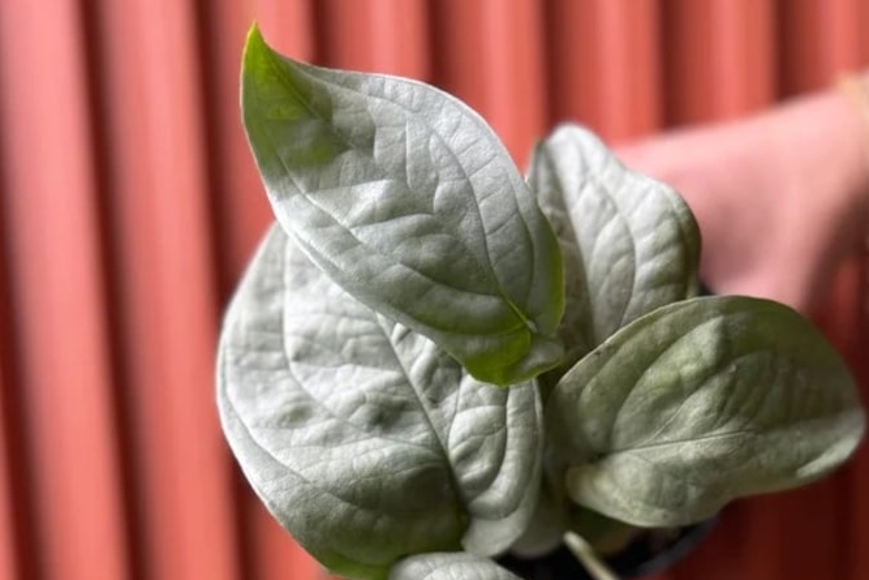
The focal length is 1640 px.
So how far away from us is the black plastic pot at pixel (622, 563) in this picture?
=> 44.3 centimeters
